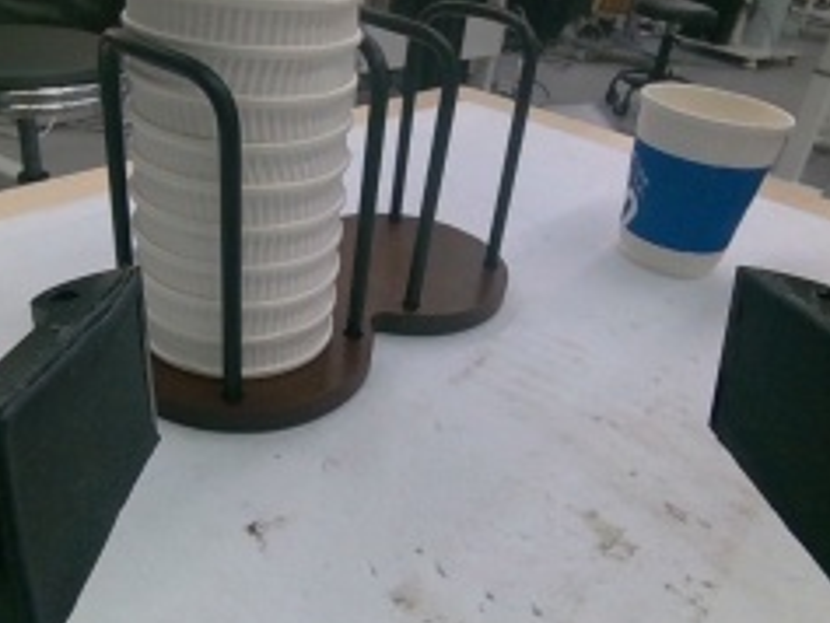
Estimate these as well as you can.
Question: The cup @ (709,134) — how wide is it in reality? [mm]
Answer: Probably around 62 millimeters.

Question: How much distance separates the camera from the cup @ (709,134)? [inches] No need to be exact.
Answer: Somewhere near 15 inches.

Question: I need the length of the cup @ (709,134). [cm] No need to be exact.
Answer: close to 11 centimeters

